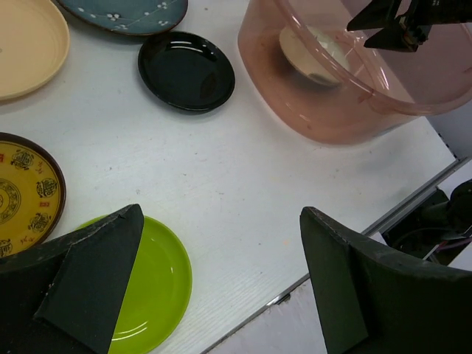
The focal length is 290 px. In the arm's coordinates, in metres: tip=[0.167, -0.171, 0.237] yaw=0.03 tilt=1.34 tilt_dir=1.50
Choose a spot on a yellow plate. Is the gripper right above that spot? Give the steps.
Yellow plate: at (32, 178)
Where the gripper would land: (156, 267)
Offset right in the picture ≈ -0.148 m
Offset up in the picture ≈ 0.087 m
Picture right, in the arm's axes = (cos(yaw), sin(yaw)) = (cos(0.03), sin(0.03)) = (1.000, 0.030)
Picture up, in the arm's axes = (-sin(yaw), cos(yaw)) = (-0.030, 1.000)
Move = offset right * picture right + offset up * picture up = -0.148 * (1.000, 0.030) + 0.087 * (-0.030, 1.000) = (-0.151, 0.083) m
Goal = tip + move = (0.167, -0.171) + (-0.151, 0.083) = (0.016, -0.088) m
Distance to move = sqrt((-0.151)^2 + 0.083^2) = 0.172 m
Lined up (within 0.02 m)? 0.172 >= 0.02, so no
